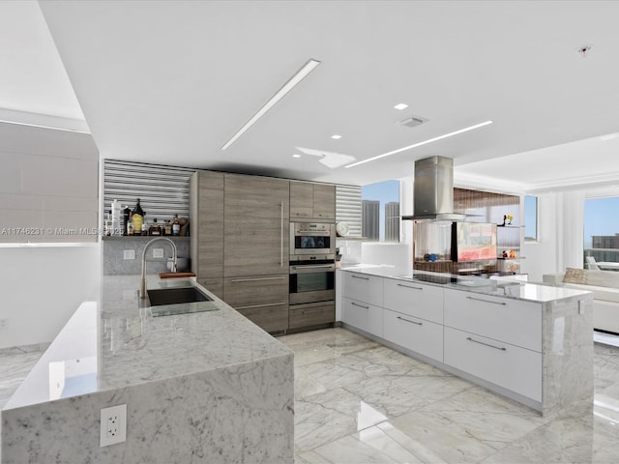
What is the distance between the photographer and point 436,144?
3.25m

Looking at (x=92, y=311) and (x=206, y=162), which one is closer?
(x=92, y=311)

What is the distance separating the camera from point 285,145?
3.31 m

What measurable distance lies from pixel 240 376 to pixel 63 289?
3.53m

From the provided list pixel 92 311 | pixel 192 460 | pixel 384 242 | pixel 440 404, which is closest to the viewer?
pixel 192 460

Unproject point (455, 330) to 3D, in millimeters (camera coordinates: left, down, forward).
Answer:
(-1349, 910, 3127)

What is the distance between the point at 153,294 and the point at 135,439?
183 cm

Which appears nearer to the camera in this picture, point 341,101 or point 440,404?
point 341,101

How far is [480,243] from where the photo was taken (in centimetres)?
698

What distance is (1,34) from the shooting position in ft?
6.91

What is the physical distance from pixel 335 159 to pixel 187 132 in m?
1.66

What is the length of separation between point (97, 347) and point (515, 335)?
2.80m

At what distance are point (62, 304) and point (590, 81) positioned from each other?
497cm

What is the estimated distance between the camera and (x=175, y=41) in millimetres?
1557

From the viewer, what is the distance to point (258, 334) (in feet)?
5.08

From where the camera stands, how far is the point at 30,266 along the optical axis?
141 inches

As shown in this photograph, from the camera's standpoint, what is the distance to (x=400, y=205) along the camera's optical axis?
5934mm

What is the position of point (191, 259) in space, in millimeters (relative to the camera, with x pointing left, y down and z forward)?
(1418, 333, 4070)

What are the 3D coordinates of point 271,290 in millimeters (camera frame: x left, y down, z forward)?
(487, 745, 4297)

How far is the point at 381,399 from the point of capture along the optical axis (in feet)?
8.95

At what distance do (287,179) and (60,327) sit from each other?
10.3 feet

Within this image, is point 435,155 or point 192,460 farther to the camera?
point 435,155

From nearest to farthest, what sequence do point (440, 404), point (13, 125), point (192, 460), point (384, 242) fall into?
point (192, 460)
point (440, 404)
point (13, 125)
point (384, 242)
